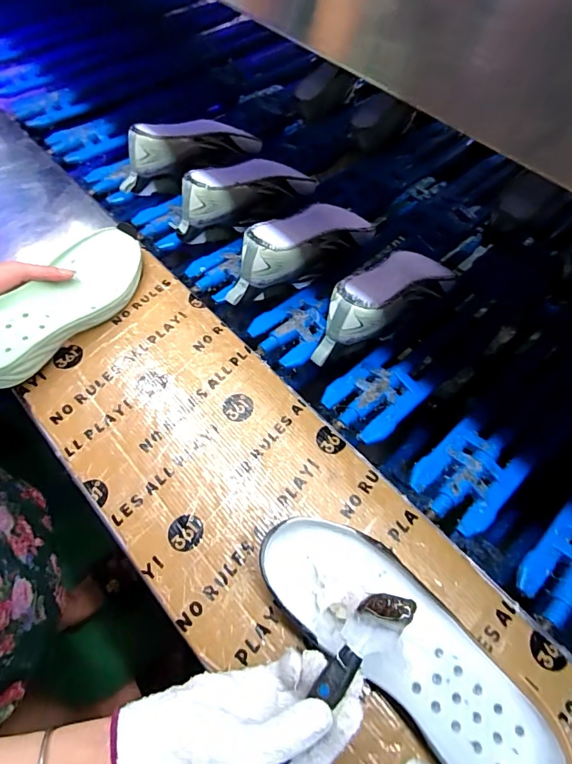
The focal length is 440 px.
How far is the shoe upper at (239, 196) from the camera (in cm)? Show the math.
Edges: (180, 206), (317, 181)
True span: about 20.4 cm
Span in the image = sqrt((317 - 180)^2 + (206 - 181)^2) = 139 px
Distance = focal length * true span / span in the image = 440 * 20.4 / 139 = 64.6 cm
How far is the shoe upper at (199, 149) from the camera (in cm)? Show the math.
Edges: (118, 189), (259, 141)
True span: about 23.8 cm
Span in the image = sqrt((259 - 118)^2 + (189 - 141)^2) = 149 px
Distance = focal length * true span / span in the image = 440 * 23.8 / 149 = 70.3 cm
